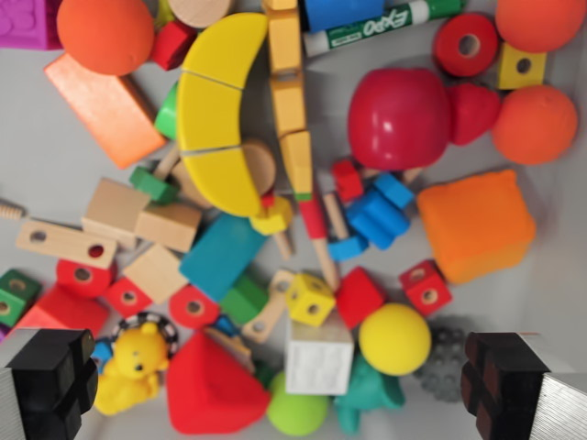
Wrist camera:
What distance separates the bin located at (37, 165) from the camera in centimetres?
38.7

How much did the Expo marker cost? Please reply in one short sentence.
I can't tell its price from the photo.

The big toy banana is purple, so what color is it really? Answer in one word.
Yellow

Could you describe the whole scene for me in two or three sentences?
Many colorful toys and wooden blocks are scattered over a pale gray surface, seen from above. Among them are a toy banana, balls, a small bear figure and a marker. Two dark gripper fingers reach in from the lower left and right edges.

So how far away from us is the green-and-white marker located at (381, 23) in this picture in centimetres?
34.6

